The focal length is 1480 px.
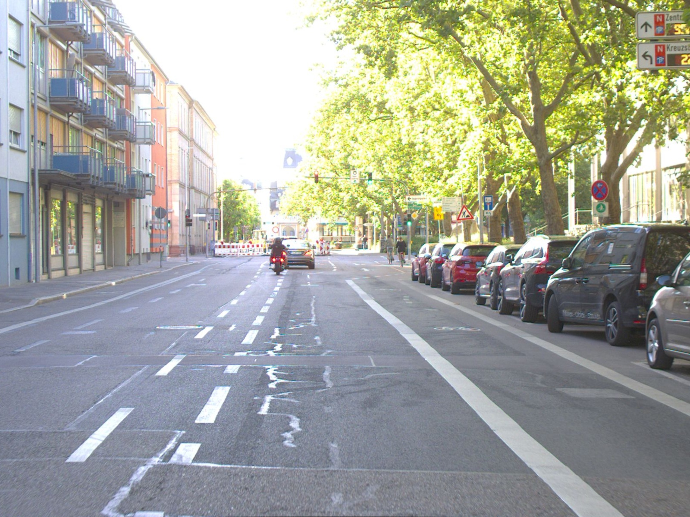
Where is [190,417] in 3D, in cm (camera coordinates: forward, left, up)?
(1213, 127, -130)

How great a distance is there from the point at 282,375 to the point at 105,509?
7691mm

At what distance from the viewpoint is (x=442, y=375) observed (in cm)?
1574

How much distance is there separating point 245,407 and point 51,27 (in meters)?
38.7

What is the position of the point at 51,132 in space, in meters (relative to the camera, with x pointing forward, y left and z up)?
(49.48, 9.87, 4.21)

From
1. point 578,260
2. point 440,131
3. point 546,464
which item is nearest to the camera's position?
point 546,464

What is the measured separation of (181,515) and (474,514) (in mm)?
1571

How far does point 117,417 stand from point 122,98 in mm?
51939

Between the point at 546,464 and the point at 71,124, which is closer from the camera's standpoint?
the point at 546,464

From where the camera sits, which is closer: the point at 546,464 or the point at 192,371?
the point at 546,464

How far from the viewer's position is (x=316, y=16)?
54.5 m

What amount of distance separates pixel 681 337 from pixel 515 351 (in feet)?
8.50

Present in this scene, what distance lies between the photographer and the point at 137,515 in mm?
7869

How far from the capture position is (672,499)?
8710mm

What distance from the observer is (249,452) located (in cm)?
1016

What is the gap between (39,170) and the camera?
159 feet

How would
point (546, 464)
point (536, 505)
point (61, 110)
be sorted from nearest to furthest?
point (536, 505)
point (546, 464)
point (61, 110)

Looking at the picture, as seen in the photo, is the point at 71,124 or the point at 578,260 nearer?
the point at 578,260

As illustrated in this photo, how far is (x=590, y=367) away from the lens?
56.5 feet

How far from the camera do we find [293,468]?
9453mm

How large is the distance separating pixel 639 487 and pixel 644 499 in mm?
413

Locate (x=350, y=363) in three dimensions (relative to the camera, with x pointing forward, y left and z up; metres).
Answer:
(17.21, -0.07, -1.22)

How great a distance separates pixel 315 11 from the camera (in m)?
54.7
